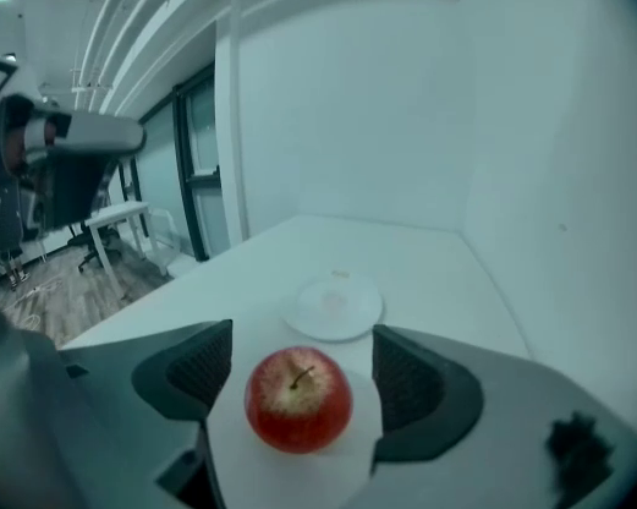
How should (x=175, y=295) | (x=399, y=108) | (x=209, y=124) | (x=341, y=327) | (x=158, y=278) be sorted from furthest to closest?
(x=158, y=278) → (x=209, y=124) → (x=399, y=108) → (x=175, y=295) → (x=341, y=327)

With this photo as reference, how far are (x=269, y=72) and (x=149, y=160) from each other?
7.294ft

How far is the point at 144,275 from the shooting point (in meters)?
1.52

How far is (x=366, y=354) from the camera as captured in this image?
0.700 ft

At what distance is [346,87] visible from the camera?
0.47m

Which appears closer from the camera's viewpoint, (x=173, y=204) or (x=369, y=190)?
(x=369, y=190)

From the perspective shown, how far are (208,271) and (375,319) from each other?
0.34m

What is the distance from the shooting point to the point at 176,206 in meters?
1.63

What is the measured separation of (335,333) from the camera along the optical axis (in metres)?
0.24

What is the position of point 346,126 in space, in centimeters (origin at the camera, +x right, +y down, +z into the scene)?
(10.4, -43.2, 54.0)

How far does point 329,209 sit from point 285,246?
0.30 metres

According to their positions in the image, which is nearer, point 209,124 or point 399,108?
point 399,108

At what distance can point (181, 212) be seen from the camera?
5.304ft

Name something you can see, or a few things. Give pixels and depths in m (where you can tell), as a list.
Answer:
- red apple [300,400]
- plate [333,305]: 0.284 m

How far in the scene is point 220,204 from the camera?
1.36 metres

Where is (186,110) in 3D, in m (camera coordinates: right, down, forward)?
(-1.132, -1.220, 1.072)

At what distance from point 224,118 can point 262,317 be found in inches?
34.85

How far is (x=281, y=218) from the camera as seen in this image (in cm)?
80.5
